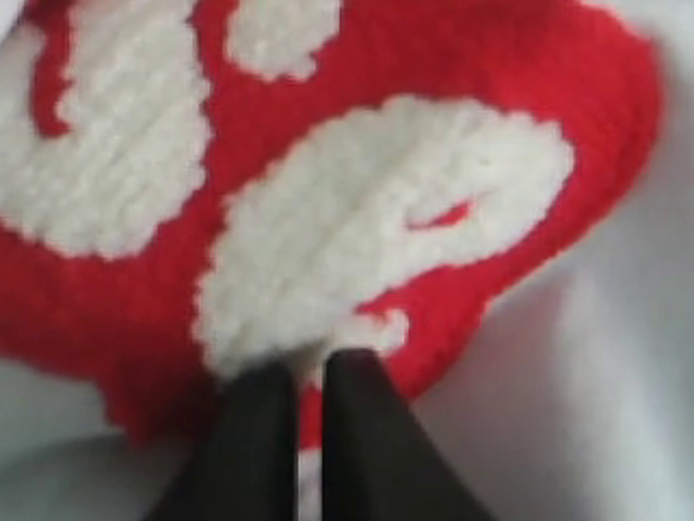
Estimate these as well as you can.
From where the picture was taken, pixel (55, 104) is about 10.4 cm away.
The range from the camera to pixel (325, 156) is 10.9 cm.
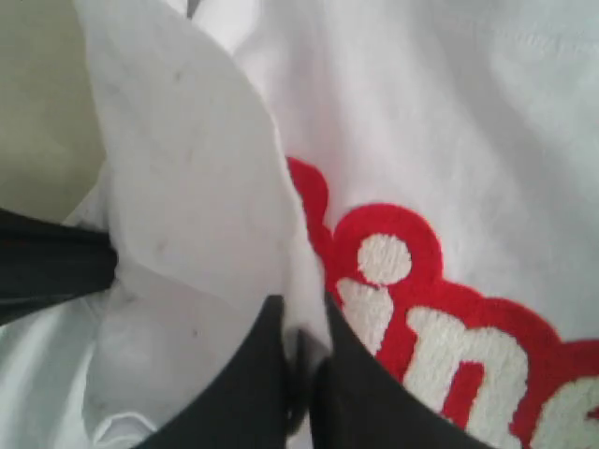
From where the picture was taken, pixel (52, 281) is about 18.6 cm away.
The range from the camera to pixel (52, 245) is 18.6 cm.
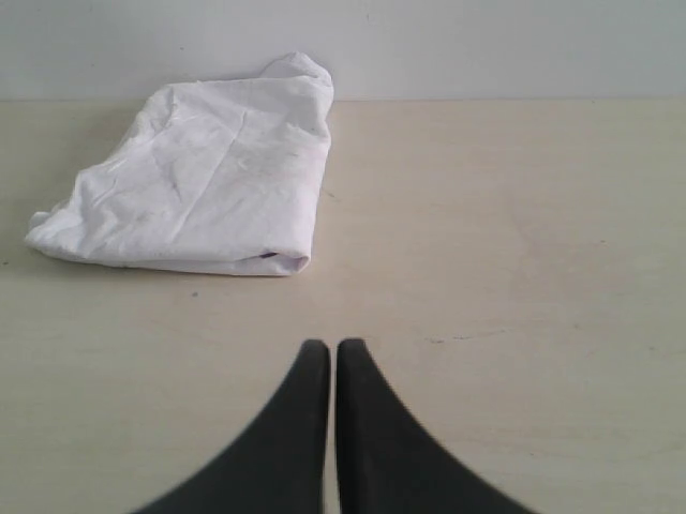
From where the picture was taken, pixel (75, 470) is about 28.3 cm away.
The range from the camera to pixel (353, 304) is 37.3 cm.
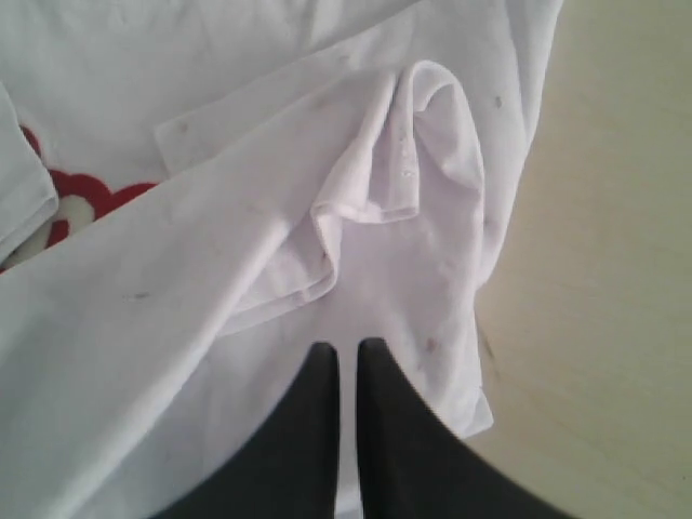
From where the picture was taken, pixel (52, 188) is about 26.0 cm away.
The range from the camera to pixel (252, 488) is 6.6 cm.
